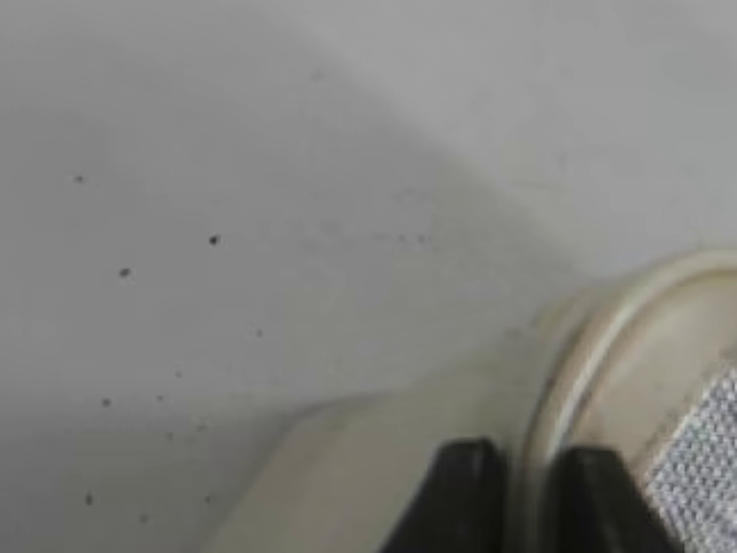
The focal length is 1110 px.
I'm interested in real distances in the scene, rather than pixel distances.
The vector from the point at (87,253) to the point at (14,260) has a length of 0.010m.
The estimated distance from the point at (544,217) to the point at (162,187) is 0.060m.
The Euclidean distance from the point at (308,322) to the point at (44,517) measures 0.045m.
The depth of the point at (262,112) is 0.174m.
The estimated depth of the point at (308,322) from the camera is 0.175m.
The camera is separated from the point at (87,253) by 0.169m.
